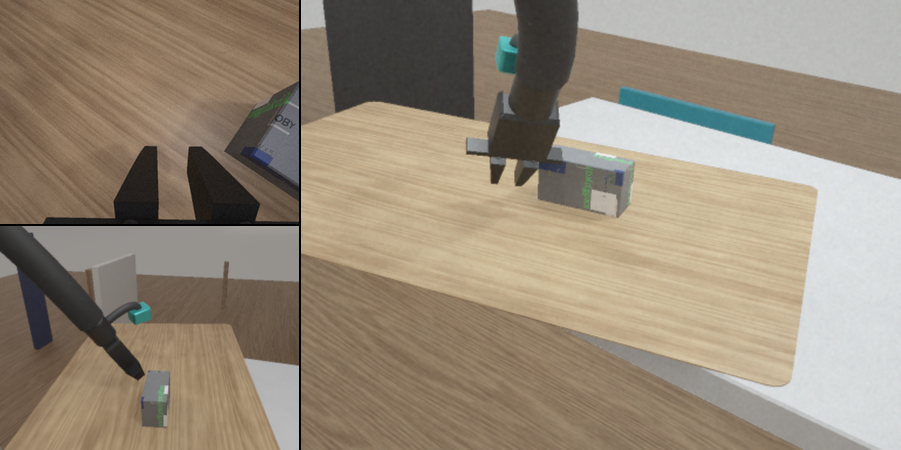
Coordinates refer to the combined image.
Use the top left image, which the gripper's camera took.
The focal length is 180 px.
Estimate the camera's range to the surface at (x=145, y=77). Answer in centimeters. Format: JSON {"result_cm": 14.4}
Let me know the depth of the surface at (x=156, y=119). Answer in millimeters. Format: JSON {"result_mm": 137}
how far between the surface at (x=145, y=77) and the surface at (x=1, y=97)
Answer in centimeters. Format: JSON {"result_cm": 13.0}
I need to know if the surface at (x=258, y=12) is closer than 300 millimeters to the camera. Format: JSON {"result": true}
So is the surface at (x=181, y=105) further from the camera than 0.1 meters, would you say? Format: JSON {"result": true}
